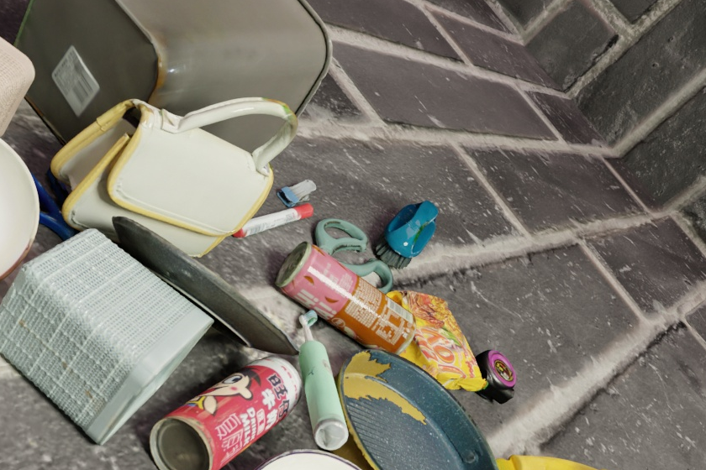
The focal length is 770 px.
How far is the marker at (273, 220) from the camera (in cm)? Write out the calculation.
Edge pixels: (233, 234), (313, 208)
Physical size across the line of sight ~ 9.1 cm
Size in the image = sqrt((313 - 233)**2 + (234 - 208)**2) = 84 px
Depth = focal length * physical size / size in the image = 770 * 9.1 / 84 = 83.4 cm
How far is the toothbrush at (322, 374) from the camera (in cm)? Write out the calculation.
Edge pixels: (301, 314), (334, 450)
Physical size across the line of sight ~ 12.1 cm
Size in the image = sqrt((334 - 301)**2 + (450 - 314)**2) = 140 px
Depth = focal length * physical size / size in the image = 770 * 12.1 / 140 = 66.5 cm
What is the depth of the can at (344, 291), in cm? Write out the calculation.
Edge pixels: (285, 259), (410, 342)
Physical size across the line of sight ~ 15.5 cm
Size in the image = sqrt((410 - 285)**2 + (342 - 259)**2) = 150 px
Depth = focal length * physical size / size in the image = 770 * 15.5 / 150 = 79.6 cm
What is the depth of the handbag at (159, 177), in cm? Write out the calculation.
Edge pixels: (53, 175), (274, 174)
Physical size across the line of sight ~ 18.2 cm
Size in the image = sqrt((274 - 53)**2 + (175 - 174)**2) = 221 px
Depth = focal length * physical size / size in the image = 770 * 18.2 / 221 = 63.4 cm
